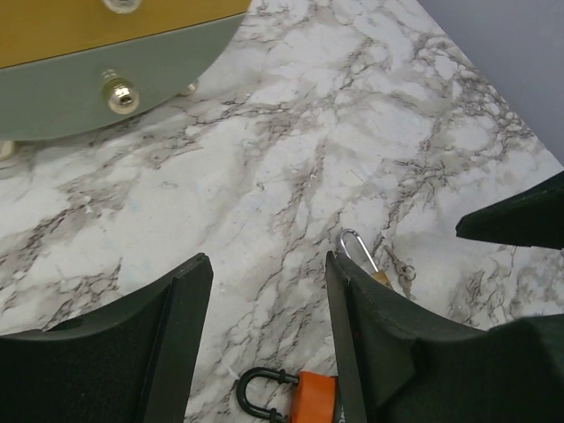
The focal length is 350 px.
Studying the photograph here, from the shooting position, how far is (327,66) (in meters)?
0.42

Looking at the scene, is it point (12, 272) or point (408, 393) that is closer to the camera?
point (408, 393)

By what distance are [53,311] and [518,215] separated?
293mm

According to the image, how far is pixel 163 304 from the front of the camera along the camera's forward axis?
0.295 ft

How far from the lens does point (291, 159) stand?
34.3cm

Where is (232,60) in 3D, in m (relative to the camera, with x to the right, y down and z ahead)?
(-0.053, -0.159, 0.369)

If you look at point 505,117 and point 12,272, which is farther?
point 505,117

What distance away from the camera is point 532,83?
546 mm

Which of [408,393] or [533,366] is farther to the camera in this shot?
[408,393]

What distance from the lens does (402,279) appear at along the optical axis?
33.3cm

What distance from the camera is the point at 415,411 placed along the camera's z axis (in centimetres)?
6.0

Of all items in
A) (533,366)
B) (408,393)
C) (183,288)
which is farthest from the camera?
(183,288)

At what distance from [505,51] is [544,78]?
7.3cm

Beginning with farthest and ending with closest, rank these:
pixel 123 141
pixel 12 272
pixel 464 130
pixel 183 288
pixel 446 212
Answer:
pixel 464 130 > pixel 446 212 > pixel 123 141 > pixel 12 272 > pixel 183 288

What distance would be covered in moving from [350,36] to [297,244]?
0.31 m

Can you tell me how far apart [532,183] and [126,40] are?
1.714ft

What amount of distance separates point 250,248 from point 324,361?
0.353 ft

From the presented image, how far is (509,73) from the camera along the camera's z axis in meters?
0.56

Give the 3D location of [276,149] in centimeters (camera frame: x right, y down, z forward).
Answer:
(-0.5, -6.1, 34.2)

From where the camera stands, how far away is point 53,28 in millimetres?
176

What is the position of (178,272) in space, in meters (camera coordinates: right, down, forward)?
(-0.034, 0.020, 0.115)

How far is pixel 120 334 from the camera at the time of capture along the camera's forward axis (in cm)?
6.7

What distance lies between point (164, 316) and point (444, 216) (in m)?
0.37
